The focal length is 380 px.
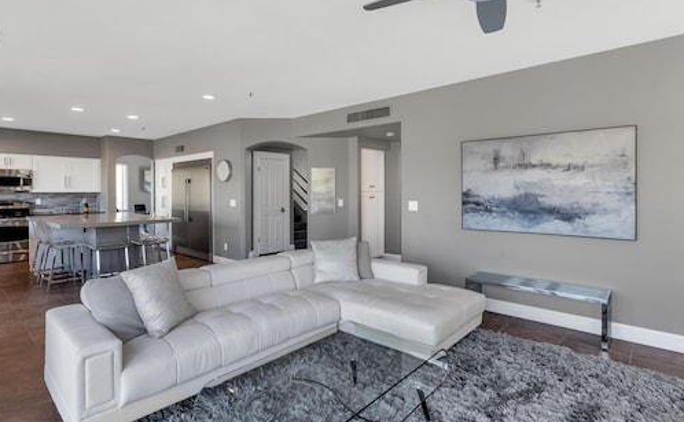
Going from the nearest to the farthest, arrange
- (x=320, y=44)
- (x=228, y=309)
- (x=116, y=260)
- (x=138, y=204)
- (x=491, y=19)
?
(x=491, y=19)
(x=228, y=309)
(x=320, y=44)
(x=116, y=260)
(x=138, y=204)

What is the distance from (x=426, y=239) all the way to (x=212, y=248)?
4.24 m

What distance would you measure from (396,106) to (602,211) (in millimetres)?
2621

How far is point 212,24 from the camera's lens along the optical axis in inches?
116

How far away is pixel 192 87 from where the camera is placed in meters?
4.64

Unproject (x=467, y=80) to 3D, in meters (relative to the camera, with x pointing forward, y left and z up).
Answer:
(4.60, -1.43, 1.50)

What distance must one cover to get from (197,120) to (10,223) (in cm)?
413

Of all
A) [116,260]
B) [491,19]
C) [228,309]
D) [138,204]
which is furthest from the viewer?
[138,204]

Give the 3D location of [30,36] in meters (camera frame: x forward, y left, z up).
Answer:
(3.05, 2.62, 1.46)

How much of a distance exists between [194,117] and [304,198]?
278 centimetres

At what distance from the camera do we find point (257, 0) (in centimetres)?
263

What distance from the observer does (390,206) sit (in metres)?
7.70

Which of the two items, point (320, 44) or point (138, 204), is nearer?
point (320, 44)

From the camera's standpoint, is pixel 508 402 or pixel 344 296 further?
pixel 344 296

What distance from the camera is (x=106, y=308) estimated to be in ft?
7.54

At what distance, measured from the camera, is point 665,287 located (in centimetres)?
360

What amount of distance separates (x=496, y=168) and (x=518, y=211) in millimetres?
515

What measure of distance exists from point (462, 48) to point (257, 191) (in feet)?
14.0

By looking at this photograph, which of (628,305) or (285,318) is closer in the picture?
(285,318)

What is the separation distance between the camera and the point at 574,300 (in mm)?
3967

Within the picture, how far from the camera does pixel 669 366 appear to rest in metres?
3.23

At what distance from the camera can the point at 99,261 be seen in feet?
17.1

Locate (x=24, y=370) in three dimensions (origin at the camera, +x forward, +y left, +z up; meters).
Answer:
(2.68, 2.41, -1.21)
